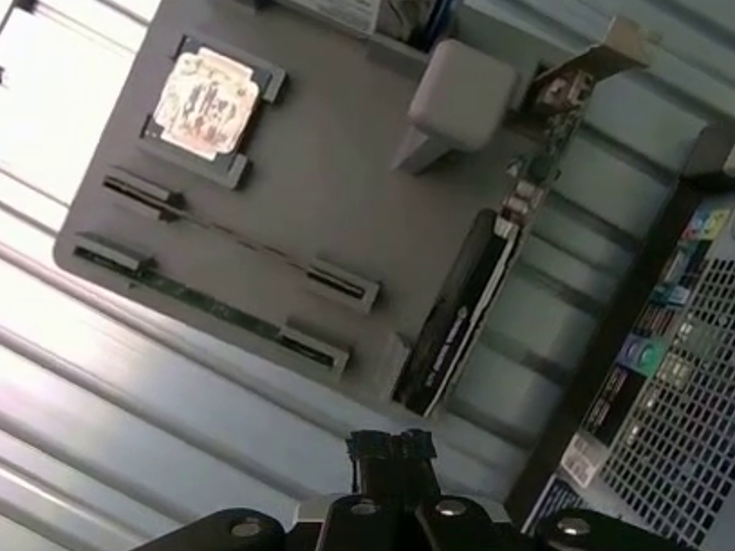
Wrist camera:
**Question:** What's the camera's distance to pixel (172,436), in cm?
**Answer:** about 37.5 cm

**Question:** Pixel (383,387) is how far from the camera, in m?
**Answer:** about 0.345 m

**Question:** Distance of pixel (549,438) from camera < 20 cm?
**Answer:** nope

